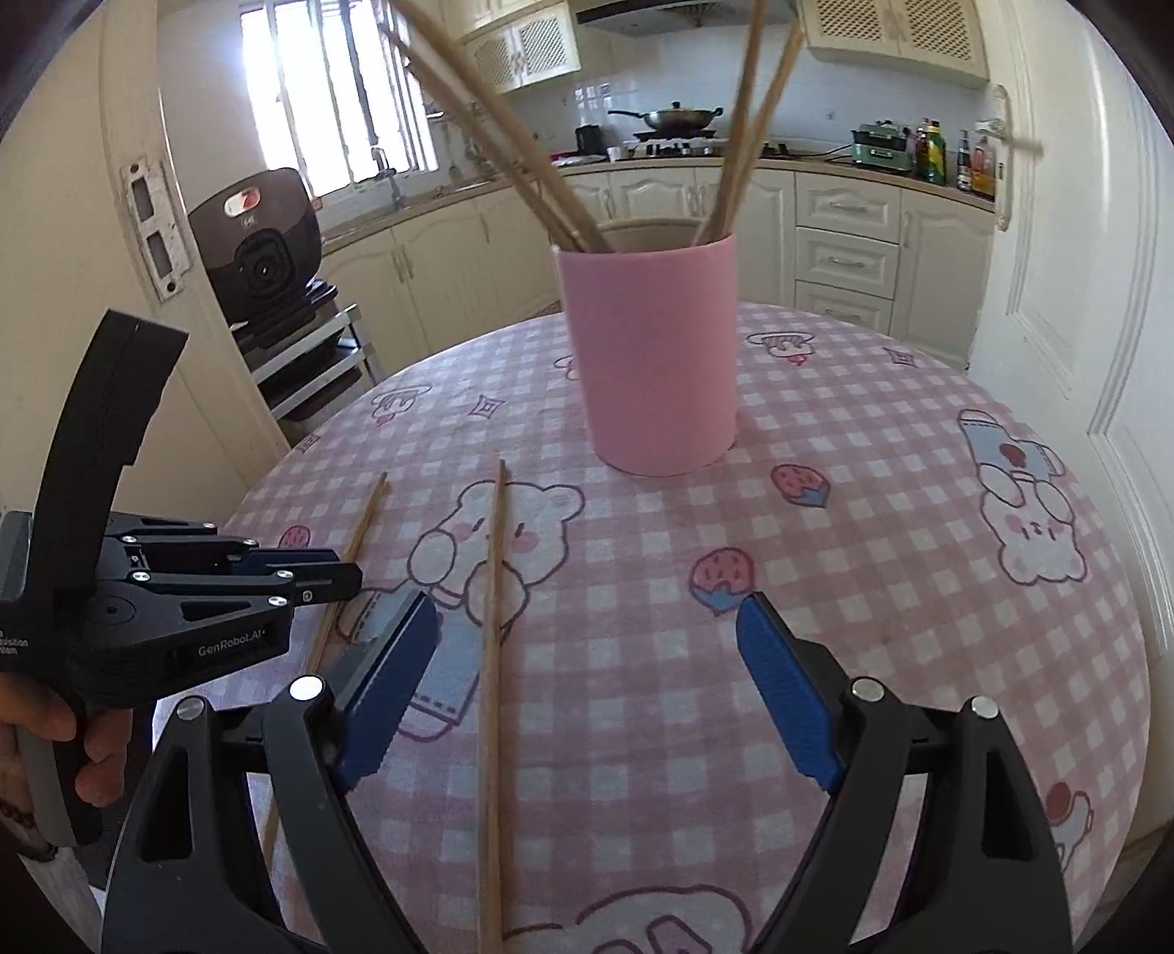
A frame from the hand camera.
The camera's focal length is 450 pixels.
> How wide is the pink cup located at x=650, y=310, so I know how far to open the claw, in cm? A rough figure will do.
7 centimetres
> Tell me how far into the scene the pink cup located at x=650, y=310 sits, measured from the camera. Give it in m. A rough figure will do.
0.16 metres
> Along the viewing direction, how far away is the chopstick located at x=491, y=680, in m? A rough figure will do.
0.15 metres
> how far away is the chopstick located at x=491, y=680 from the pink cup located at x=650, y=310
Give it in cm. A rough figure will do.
15 centimetres
